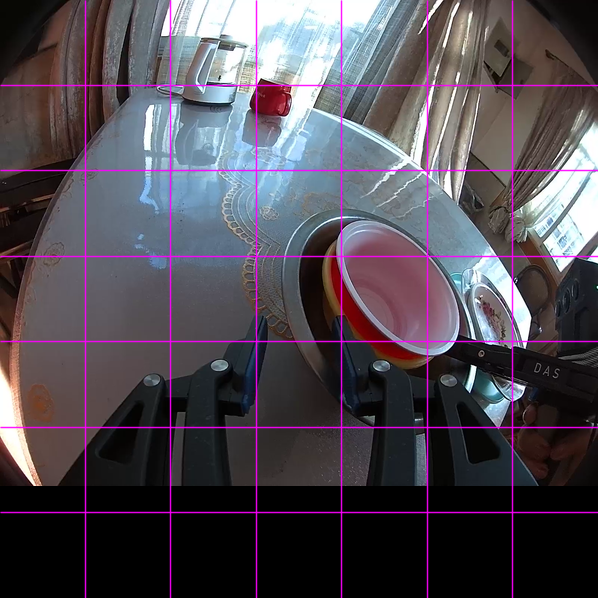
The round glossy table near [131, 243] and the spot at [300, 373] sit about 164 mm from each other.
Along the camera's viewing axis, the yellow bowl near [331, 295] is 125 mm out.
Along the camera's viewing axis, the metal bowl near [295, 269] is 130 mm out.
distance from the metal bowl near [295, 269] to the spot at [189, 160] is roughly 220 mm
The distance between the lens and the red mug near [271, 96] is 419 mm.
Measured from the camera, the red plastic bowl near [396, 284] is 188 mm away.
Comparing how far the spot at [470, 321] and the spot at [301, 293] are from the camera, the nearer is the spot at [301, 293].
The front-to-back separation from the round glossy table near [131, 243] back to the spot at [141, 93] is 231 mm.
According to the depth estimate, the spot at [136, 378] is 98 mm from the camera.
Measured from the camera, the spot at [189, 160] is 246 mm away.
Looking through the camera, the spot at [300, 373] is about 141 mm away.
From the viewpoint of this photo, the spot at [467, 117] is 915 mm away.
